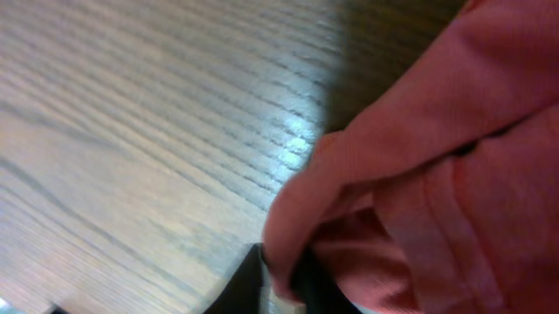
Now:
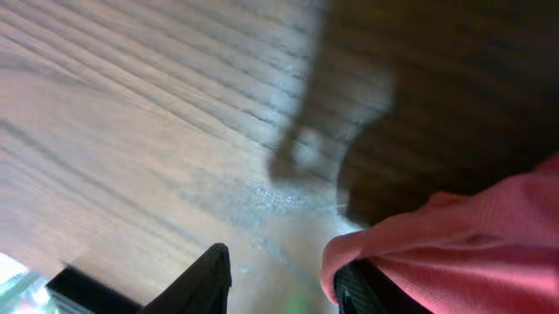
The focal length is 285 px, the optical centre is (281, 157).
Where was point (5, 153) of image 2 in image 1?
[10, 195]
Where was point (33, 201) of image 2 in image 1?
[30, 241]
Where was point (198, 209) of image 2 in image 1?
[196, 261]
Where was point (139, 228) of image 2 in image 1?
[135, 275]
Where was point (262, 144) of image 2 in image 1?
[260, 207]
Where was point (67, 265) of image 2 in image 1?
[54, 305]
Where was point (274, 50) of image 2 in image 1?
[275, 129]
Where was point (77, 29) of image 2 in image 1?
[97, 95]
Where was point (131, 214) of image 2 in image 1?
[128, 260]
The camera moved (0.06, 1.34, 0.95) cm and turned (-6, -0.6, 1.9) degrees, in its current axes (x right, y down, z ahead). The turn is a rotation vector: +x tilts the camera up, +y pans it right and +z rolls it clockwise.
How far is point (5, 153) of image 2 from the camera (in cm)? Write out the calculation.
Same point in image 1: (10, 195)
Lens distortion: small
Corrected for the turn = (10, 195) rotated by (6, 0.6, -1.9) degrees = (19, 173)
Shift in y = 173 - 153 = 20 px
Pixels from centre = 173 - 157 = 16 px
Depth = (focal length · move down - pixels from centre · move ahead) / shift = (285 · 1.34 - 16 · 0.95) / 20 = (381.9 - 15.2) / 20 = 366.7 / 20 = 18.3 cm
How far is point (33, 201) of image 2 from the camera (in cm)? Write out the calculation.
Same point in image 1: (30, 241)
Lens distortion: small
Corrected for the turn = (30, 241) rotated by (6, 0.6, -1.9) degrees = (44, 217)
Shift in y = 217 - 201 = 16 px
Pixels from centre = 217 - 157 = 60 px
Depth = (focal length · move down - pixels from centre · move ahead) / shift = (285 · 1.34 - 60 · 0.95) / 16 = (381.9 - 57) / 16 = 324.9 / 16 = 20.3 cm
